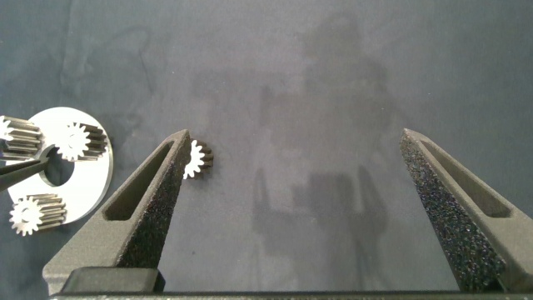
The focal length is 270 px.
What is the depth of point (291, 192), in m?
0.28
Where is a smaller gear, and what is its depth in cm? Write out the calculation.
Position in the image: (82, 145)
Endpoints: (78, 160), (86, 124)
Apparent size = √((86 − 78)² + (160 − 124)²) = 37 px
Physical size ≈ 3.9 cm
Depth = focal length × physical size ÷ apparent size = 270 × 3.9 ÷ 37 = 28.5 cm
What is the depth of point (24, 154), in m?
0.31
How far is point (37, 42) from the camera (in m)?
0.34
